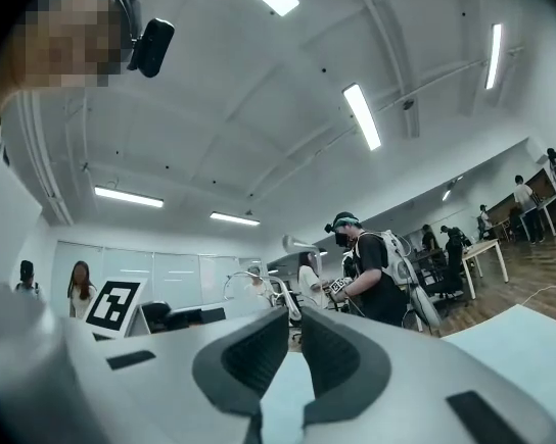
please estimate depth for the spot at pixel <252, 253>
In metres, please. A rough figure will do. 5.04
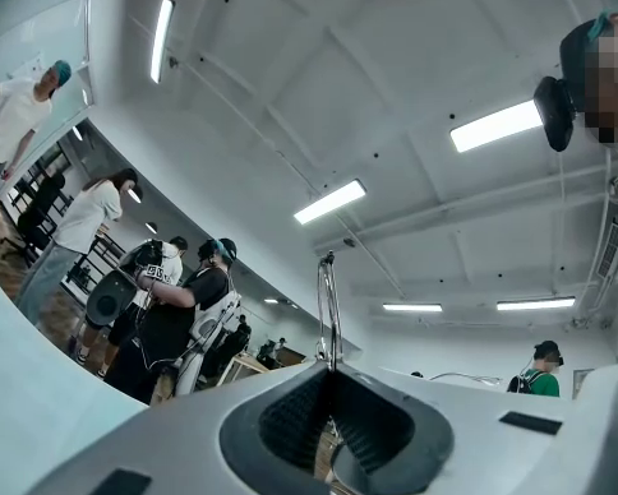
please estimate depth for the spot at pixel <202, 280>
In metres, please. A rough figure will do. 1.01
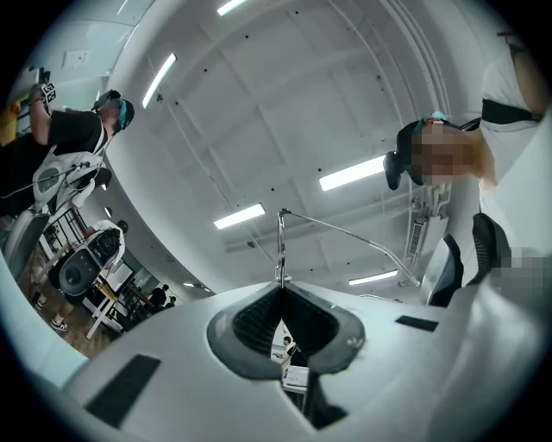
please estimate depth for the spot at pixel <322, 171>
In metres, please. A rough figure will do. 2.42
